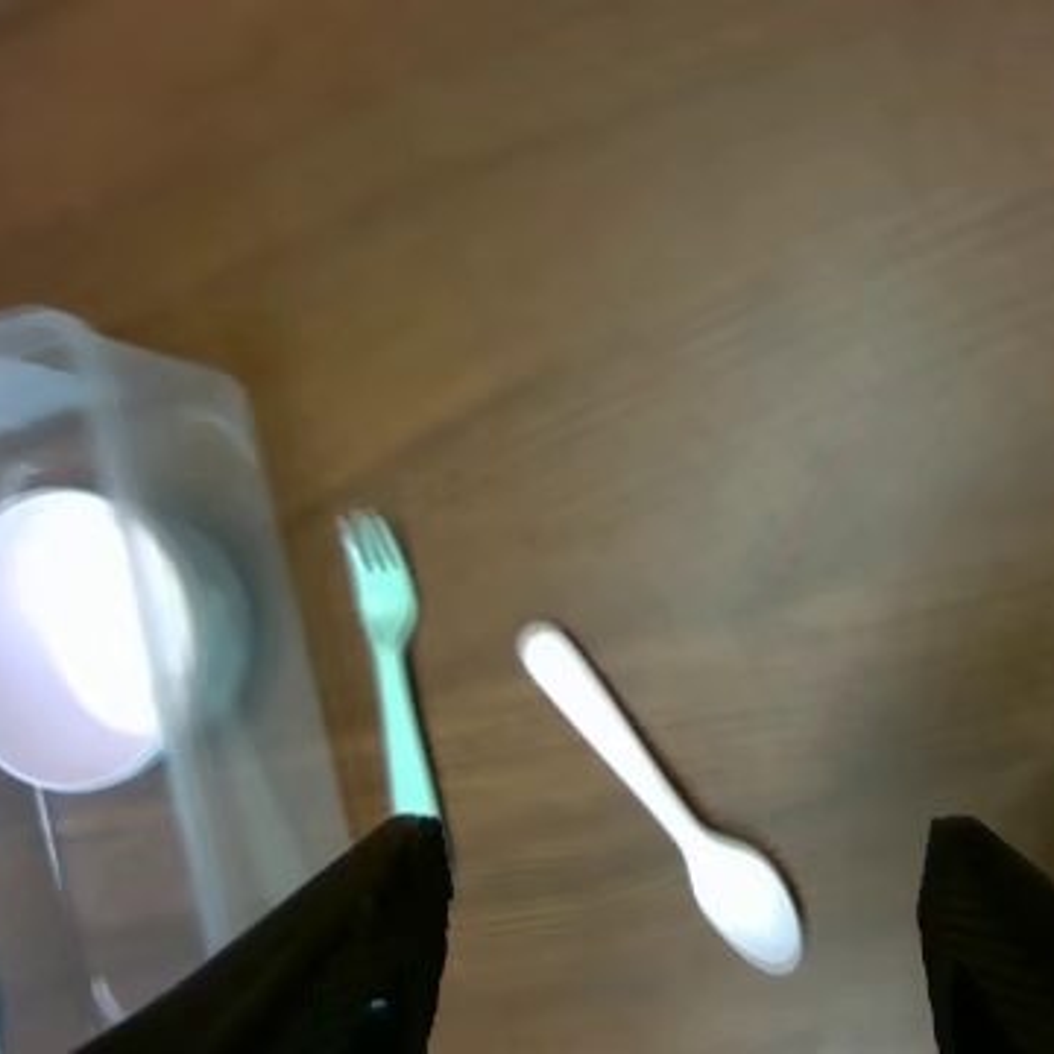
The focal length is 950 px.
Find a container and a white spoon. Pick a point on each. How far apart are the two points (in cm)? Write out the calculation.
Container: pixel (10, 408), depth ≈ 39.4 cm
White spoon: pixel (745, 903), depth ≈ 36.1 cm
Offset in the image plane ≈ 36.0 cm
Depth offset = 39.4 − 36.1 = 3.3 cm
Distance = √(offset in the image plane² + depth offset²) = √(36.0² + 3.3²) = 36.2 cm
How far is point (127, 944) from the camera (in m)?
0.442
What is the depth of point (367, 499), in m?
0.408
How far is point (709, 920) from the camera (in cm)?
37.3
